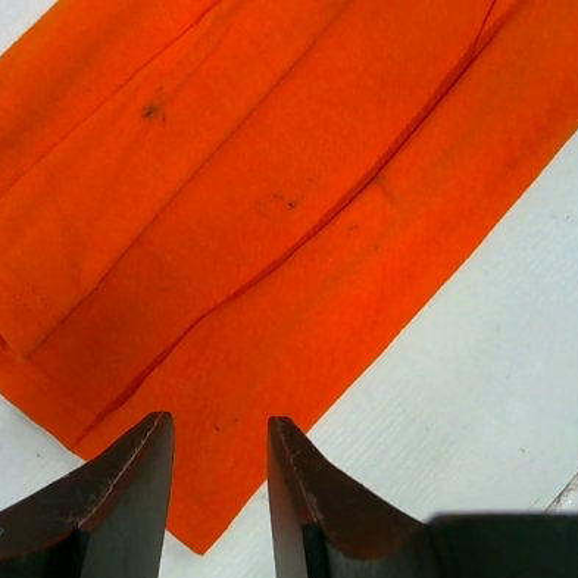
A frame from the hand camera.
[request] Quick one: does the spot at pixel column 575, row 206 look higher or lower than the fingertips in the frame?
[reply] The spot at pixel column 575, row 206 is higher in the frame.
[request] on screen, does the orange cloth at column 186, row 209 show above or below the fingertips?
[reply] The orange cloth at column 186, row 209 appears above the fingertips in the 2D image.
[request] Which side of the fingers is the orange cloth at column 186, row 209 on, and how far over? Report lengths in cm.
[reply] Something like 1.9 centimetres to the left.
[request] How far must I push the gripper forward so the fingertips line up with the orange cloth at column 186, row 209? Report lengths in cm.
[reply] Close to 12.8 centimetres.
